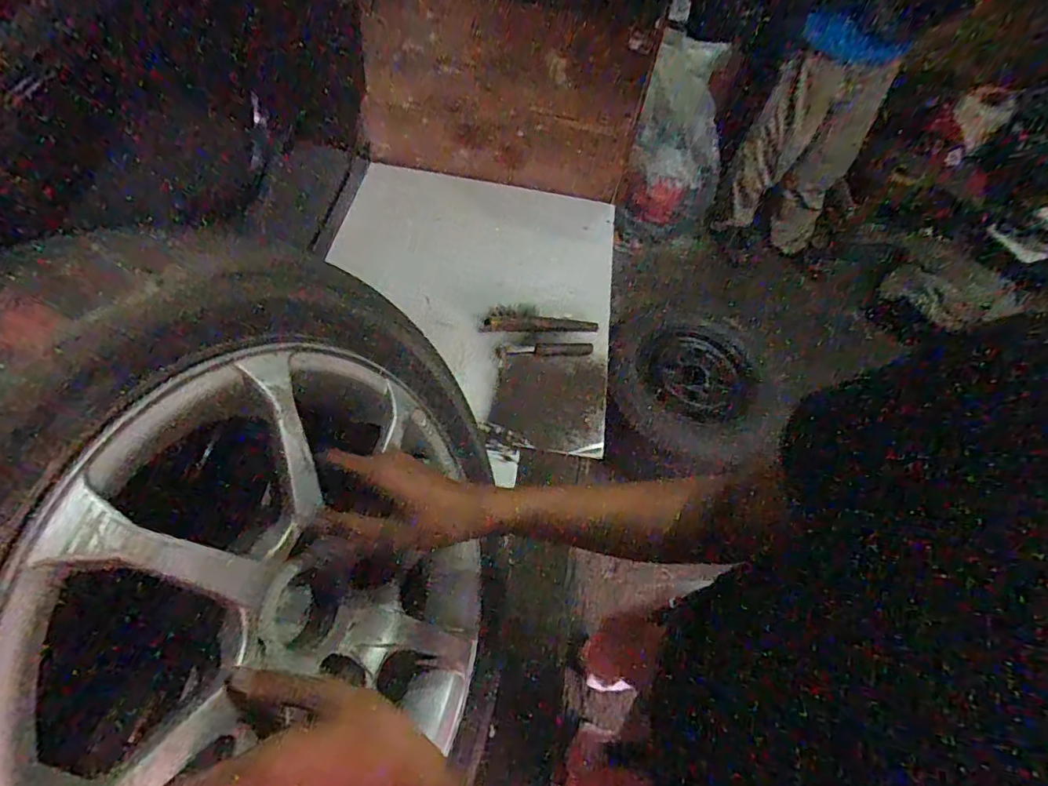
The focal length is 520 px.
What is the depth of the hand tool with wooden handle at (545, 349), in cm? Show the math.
Opposite edges: (497, 350), (593, 350)
Physical size ≈ 17.3 cm
Size in the image = 593 - 497 = 96 px
Distance = focal length × physical size / size in the image = 520 × 17.3 / 96 = 93.7 cm
